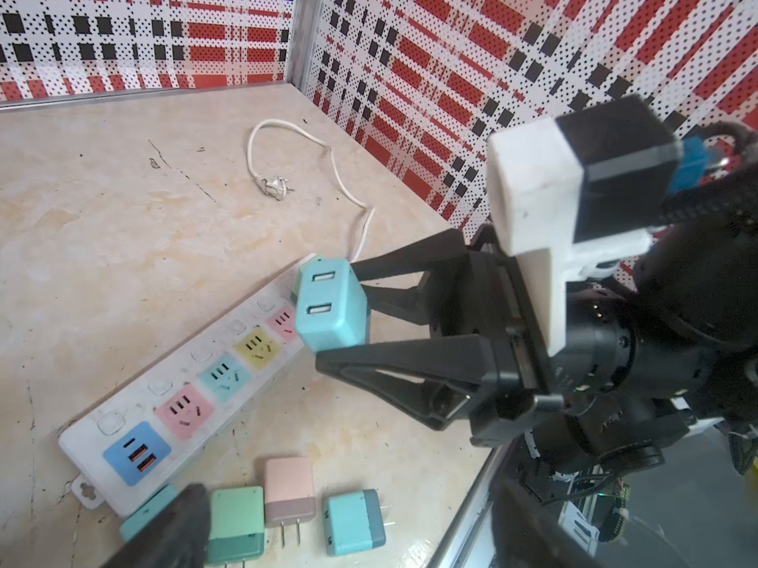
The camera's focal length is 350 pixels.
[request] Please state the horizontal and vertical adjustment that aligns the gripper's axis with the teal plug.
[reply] 0.3 in left / 0.5 in up
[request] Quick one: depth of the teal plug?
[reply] Around 6.2 in
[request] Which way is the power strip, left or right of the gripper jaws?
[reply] Left
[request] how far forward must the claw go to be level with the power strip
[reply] Around 6.9 in
